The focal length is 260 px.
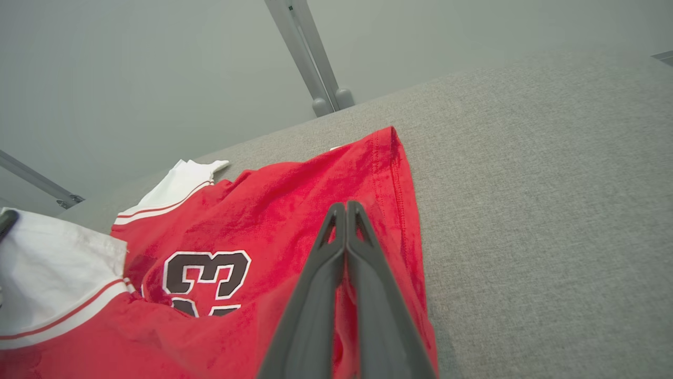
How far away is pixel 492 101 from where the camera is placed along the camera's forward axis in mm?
275

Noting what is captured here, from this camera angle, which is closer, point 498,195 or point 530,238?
point 530,238

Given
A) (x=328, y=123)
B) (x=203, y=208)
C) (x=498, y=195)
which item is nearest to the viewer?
(x=498, y=195)

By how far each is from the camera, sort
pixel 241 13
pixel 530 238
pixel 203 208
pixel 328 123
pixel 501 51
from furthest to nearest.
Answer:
pixel 501 51
pixel 241 13
pixel 328 123
pixel 203 208
pixel 530 238

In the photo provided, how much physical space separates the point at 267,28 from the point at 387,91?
1.046ft

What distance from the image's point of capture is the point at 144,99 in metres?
0.656

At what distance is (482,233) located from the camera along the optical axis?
0.188 m

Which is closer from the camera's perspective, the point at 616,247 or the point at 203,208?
the point at 616,247

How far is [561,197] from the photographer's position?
0.186m

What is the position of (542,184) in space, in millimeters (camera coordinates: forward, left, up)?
(197, -159, 3)

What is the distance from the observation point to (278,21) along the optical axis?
1.774 ft

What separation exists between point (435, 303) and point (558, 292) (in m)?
0.072

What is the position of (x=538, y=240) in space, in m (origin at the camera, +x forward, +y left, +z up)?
(0.174, -0.137, -0.035)

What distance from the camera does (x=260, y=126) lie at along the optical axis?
0.734m

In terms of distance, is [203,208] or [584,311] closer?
[584,311]

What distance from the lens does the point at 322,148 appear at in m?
0.319

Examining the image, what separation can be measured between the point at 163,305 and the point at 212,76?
57.6 centimetres

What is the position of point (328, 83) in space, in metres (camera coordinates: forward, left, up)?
(0.654, 0.018, 0.267)

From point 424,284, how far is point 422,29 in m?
0.580

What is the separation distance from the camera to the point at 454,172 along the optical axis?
0.229 m

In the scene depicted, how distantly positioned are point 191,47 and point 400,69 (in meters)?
0.483

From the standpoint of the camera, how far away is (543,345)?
5.53 inches

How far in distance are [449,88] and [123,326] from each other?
402 mm
